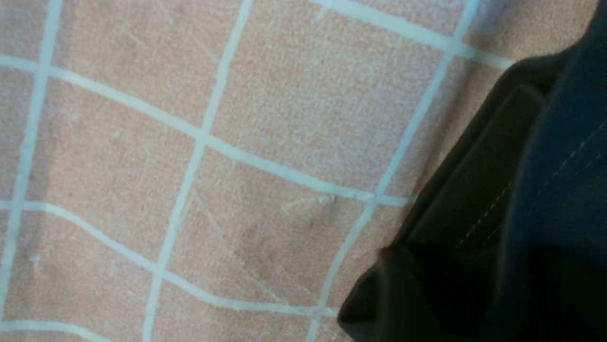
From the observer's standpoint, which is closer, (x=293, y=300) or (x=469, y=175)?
(x=469, y=175)

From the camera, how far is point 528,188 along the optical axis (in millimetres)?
103

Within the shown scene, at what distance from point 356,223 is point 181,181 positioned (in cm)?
5.1

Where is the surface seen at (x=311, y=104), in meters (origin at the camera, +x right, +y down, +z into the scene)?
(0.002, -0.019, 0.113)

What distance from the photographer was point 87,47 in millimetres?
110

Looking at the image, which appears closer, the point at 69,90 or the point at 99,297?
the point at 69,90

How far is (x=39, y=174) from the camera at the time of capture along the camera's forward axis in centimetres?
12.1

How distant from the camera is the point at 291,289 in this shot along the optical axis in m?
0.131

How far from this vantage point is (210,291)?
0.434 feet

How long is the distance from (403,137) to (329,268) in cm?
4.4

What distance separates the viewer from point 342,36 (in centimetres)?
10.7

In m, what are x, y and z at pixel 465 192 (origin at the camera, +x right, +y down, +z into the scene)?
(0.042, 0.004, 0.113)

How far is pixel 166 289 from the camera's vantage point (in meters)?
0.132

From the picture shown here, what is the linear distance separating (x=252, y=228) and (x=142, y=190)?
3.3 centimetres

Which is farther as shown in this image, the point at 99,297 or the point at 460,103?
the point at 99,297

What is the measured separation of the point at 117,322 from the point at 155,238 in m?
0.033

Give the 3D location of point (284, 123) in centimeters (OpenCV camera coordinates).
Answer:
(-0.6, -1.4, 11.5)

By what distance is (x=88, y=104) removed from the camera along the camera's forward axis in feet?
0.377

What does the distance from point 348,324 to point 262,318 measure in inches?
1.05

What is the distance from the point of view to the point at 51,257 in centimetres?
12.9
